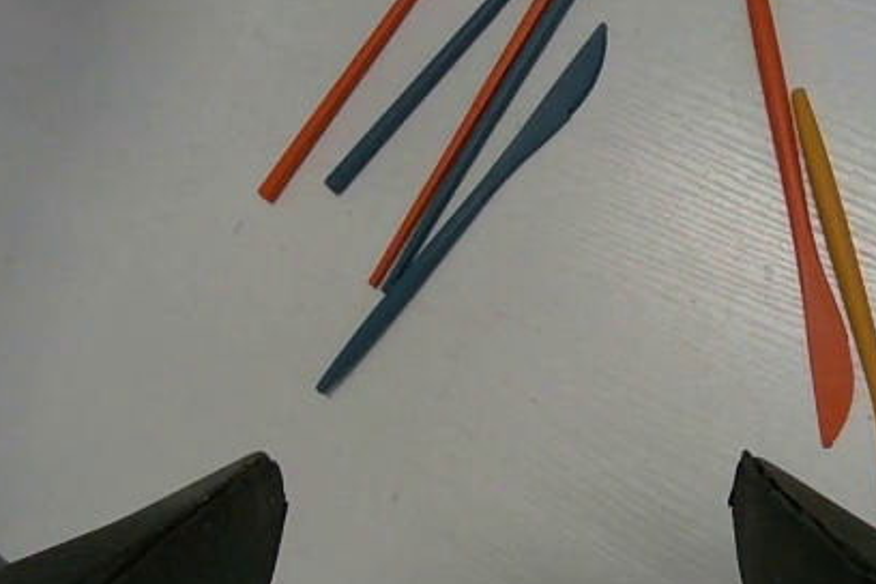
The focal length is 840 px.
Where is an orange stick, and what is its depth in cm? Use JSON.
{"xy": [329, 108], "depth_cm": 36.3}
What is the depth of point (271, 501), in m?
0.145
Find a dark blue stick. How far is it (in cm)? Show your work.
Location: (572, 86)
Edges: (329, 392), (605, 46)
Apparent size = sqrt((605 - 329)^2 + (392 - 46)^2) = 443 px
Physical size ≈ 18.1 cm
Distance from the camera = focal length * physical size / apparent size = 840 * 18.1 / 443 = 34.3 cm
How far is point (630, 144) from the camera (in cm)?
32.3
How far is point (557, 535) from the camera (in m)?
0.324
